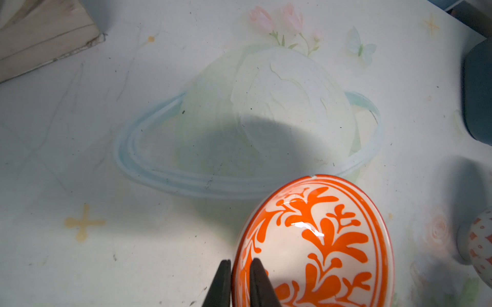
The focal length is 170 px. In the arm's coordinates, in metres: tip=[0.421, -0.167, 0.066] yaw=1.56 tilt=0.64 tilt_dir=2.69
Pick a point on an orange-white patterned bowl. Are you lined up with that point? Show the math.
Orange-white patterned bowl: at (315, 232)
Where the gripper would land, going straight down: (240, 261)
Offset right in the image ~ 0.072 m
Offset up in the image ~ 0.002 m
Image right, in the arm's axes = (cos(yaw), sin(yaw)) = (cos(1.56), sin(1.56)) = (0.011, 1.000)
Image up, in the arm's axes = (-sin(yaw), cos(yaw)) = (-1.000, 0.011)
Move = offset right * image right + offset up * image up = 0.072 * (0.011, 1.000) + 0.002 * (-1.000, 0.011) = (-0.001, 0.072) m
New position = tip + move = (0.421, -0.167) + (-0.001, 0.072) = (0.420, -0.095) m
Distance to move = sqrt((-0.001)**2 + 0.072**2) = 0.072 m
Lined up (within 0.02 m)? 0.072 >= 0.02, so no
